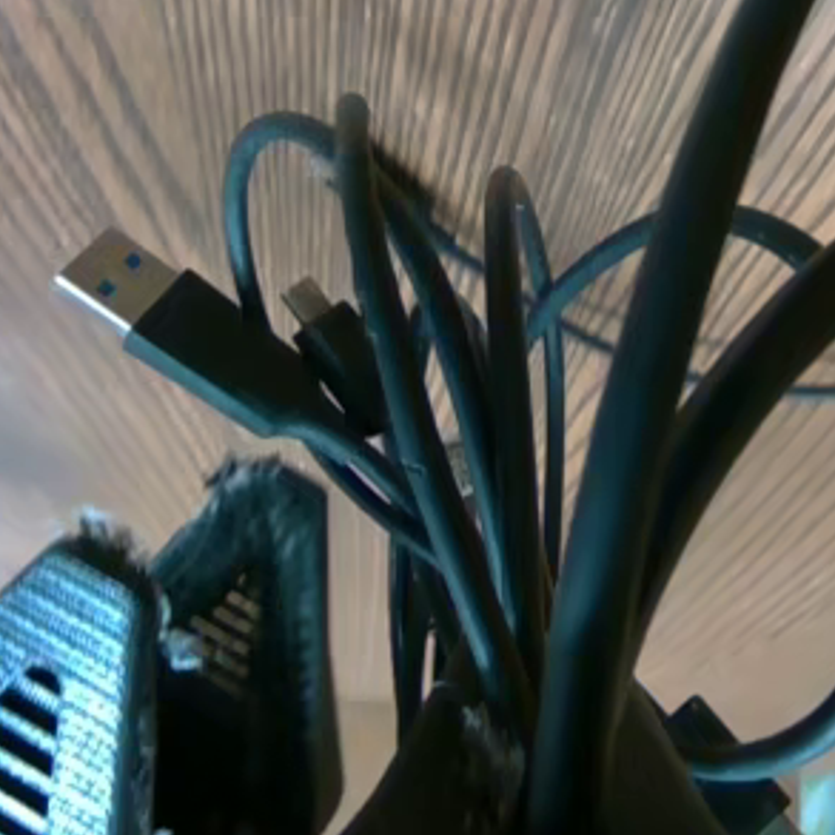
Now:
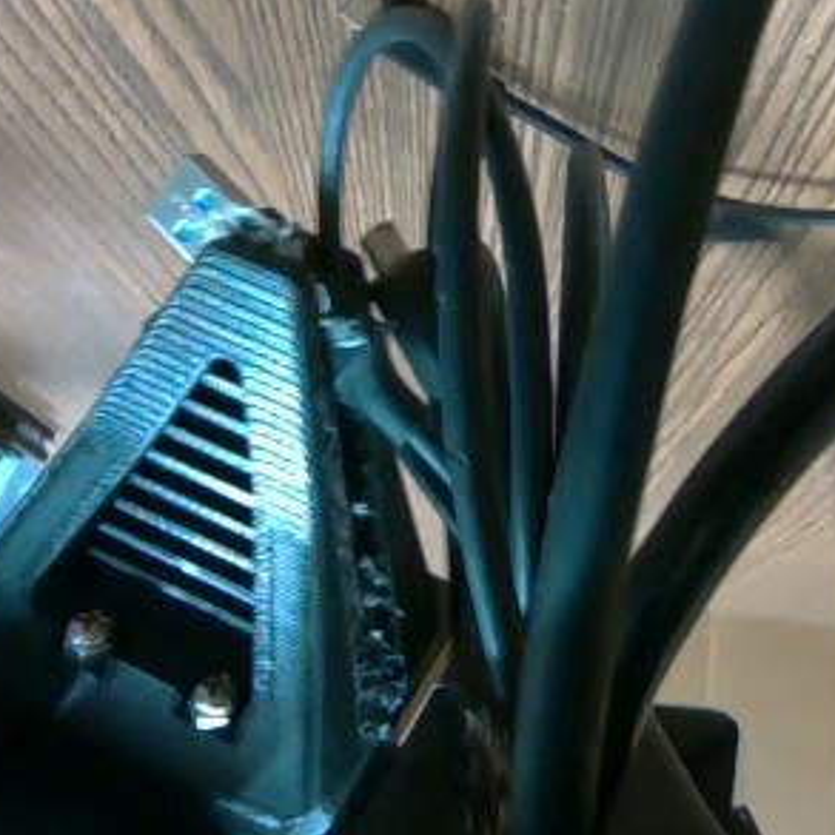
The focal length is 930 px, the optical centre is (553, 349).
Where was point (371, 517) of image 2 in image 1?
moved
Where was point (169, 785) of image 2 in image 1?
out of view
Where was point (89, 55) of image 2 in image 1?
[49, 169]
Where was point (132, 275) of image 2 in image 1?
[52, 370]
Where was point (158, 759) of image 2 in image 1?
out of view
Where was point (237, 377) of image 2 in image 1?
moved
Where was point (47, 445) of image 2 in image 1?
out of view
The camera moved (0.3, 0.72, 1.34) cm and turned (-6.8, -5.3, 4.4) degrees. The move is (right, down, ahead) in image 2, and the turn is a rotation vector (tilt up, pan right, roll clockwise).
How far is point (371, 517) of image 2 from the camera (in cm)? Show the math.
In image 1: it moved, so can't triangulate
Depth by eye ~ 14.4 cm
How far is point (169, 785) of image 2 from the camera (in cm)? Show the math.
In image 1: out of view, so can't triangulate
Depth by eye ~ 13.2 cm
